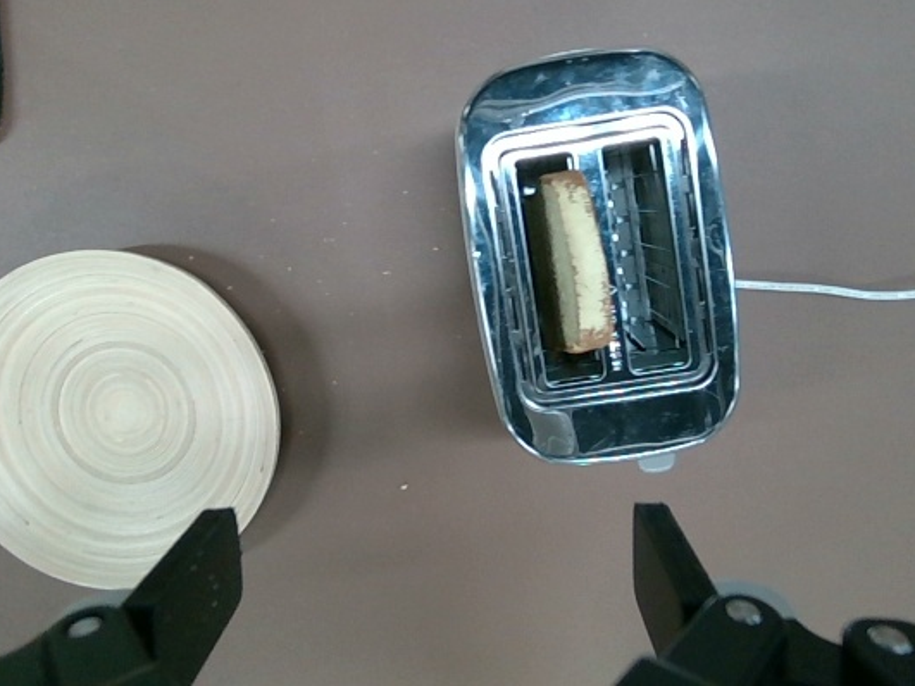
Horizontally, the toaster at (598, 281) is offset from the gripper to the right.
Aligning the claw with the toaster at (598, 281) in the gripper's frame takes 0.075 m right and 0.034 m up.
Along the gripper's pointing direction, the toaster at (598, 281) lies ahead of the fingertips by 0.194 m.
